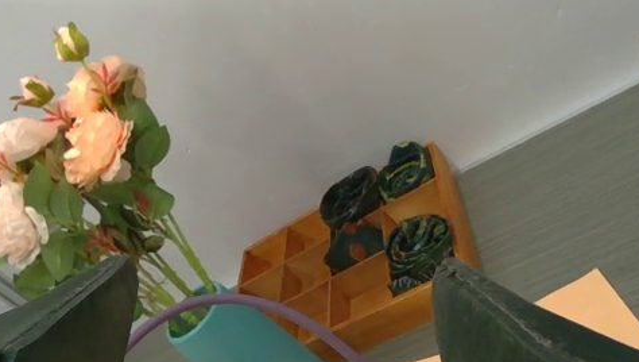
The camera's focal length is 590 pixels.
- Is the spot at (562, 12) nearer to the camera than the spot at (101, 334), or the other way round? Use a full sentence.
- In the depth comparison of the spot at (101, 334) and the spot at (562, 12), the closer one is the spot at (101, 334).
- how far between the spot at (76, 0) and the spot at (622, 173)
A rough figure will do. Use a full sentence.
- The direct distance between the spot at (76, 0) and the spot at (622, 173) works out to 68 cm.
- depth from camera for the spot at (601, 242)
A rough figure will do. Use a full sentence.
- Along the camera's viewing axis, the spot at (601, 242) is 58 cm out.
